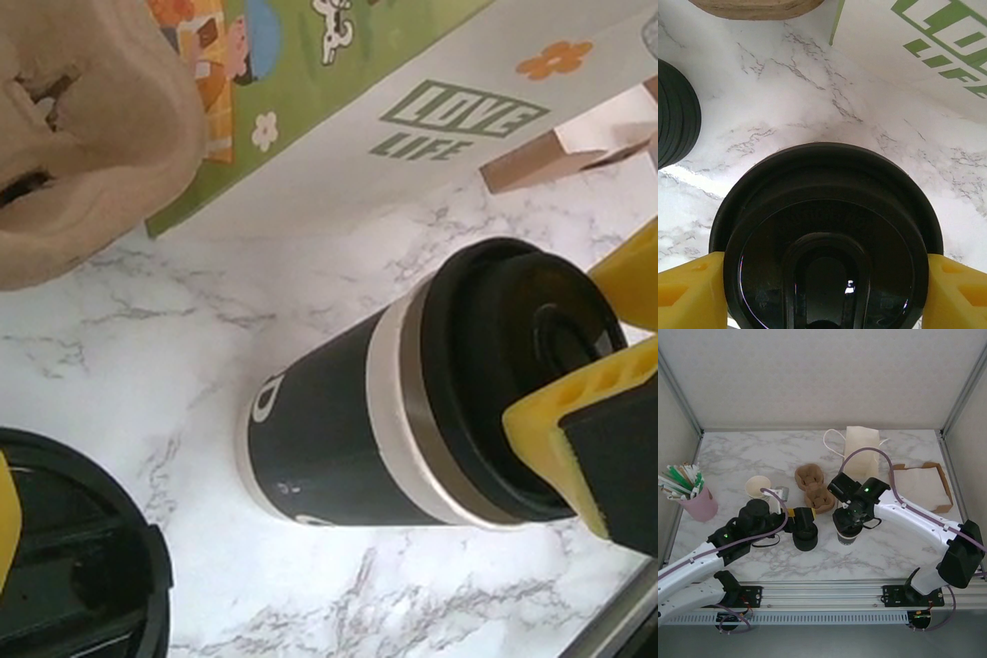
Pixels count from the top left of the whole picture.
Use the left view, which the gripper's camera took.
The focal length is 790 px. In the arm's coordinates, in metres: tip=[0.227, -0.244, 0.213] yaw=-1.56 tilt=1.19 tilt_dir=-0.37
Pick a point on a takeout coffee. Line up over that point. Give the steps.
Takeout coffee: at (337, 440)
Where the gripper would land: (44, 574)
Offset right in the image ~ 0.088 m
Offset up in the image ~ 0.051 m
Image right, in the arm's axes = (cos(yaw), sin(yaw)) = (cos(-1.56), sin(-1.56)) = (0.011, -1.000)
Image up, in the arm's axes = (-sin(yaw), cos(yaw)) = (1.000, 0.011)
Move = offset right * image right + offset up * image up = 0.088 * (0.011, -1.000) + 0.051 * (1.000, 0.011) = (0.052, -0.087) m
New position = tip + move = (0.227, -0.244) + (0.052, -0.087) = (0.279, -0.331) m
Length of the move = sqrt(0.052**2 + (-0.087)**2) = 0.101 m
Already lined up (within 0.02 m)? 0.101 >= 0.02, so no
